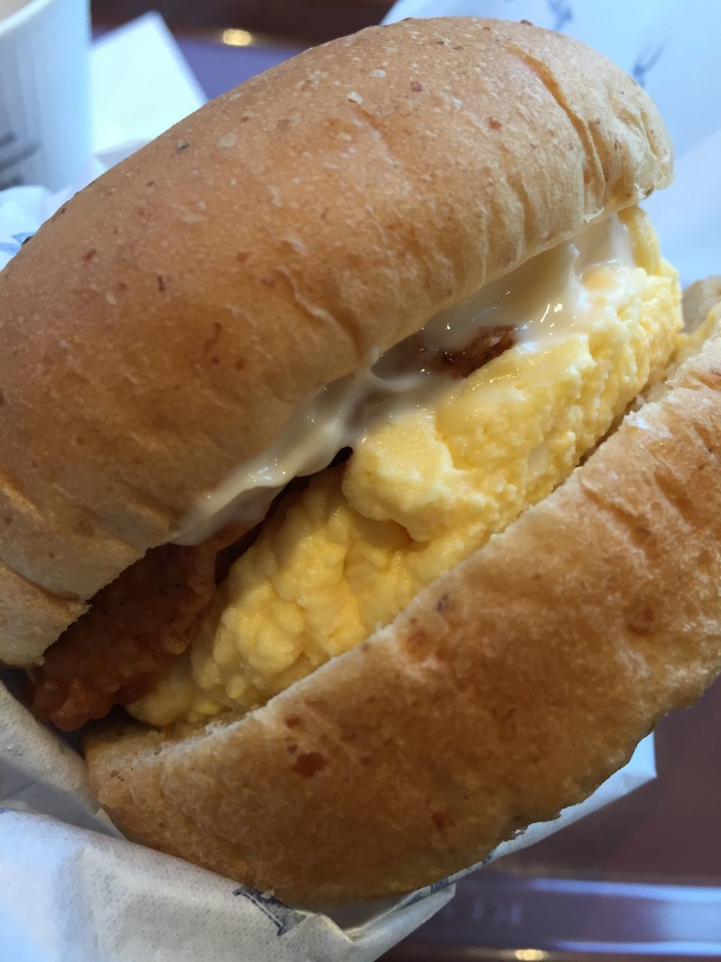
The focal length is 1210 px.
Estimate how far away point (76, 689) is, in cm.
15.5
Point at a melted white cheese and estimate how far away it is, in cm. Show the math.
Position in the image: (408, 373)
Edge pixels: (174, 539), (628, 234)
Size in the image = √((628 − 174)² + (539 − 234)²) = 547 px
Actual size ≈ 6.6 cm
Distance from the camera = focal length × actual size ÷ size in the image = 1210 × 6.6 ÷ 547 = 14.6 cm
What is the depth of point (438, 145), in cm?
13.1
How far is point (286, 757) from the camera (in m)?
0.135
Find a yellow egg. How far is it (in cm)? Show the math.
Position in the image: (424, 494)
Edge pixels: (151, 721), (678, 285)
Size in the image = √((678 − 151)² + (721 − 285)²) = 684 px
Actual size ≈ 8.4 cm
Distance from the camera = focal length × actual size ÷ size in the image = 1210 × 8.4 ÷ 684 = 14.9 cm
